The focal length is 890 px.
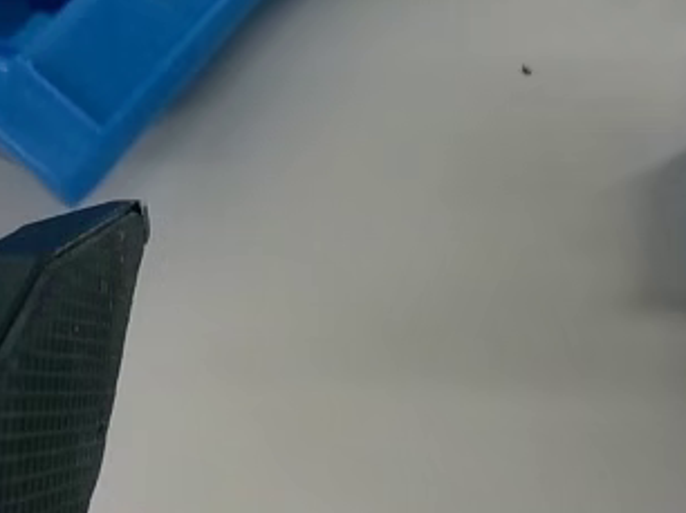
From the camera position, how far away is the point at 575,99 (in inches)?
7.26

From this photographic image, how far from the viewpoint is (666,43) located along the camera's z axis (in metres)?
0.188

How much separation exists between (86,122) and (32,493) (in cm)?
11.1

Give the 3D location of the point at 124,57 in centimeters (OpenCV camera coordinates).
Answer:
(-4.3, -4.0, 17.5)

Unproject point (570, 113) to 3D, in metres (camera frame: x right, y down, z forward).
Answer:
(0.048, -0.030, 0.183)

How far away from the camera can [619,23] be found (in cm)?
19.5

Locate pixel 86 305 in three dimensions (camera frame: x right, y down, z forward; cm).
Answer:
(-2.4, 0.4, 8.5)

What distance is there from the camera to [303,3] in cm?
22.3

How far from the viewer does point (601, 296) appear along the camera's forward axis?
157 millimetres

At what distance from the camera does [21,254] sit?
0.079 m

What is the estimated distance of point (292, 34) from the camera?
21.7cm

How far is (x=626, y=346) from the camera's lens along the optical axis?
15.0 centimetres

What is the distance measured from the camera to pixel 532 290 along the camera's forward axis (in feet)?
0.527
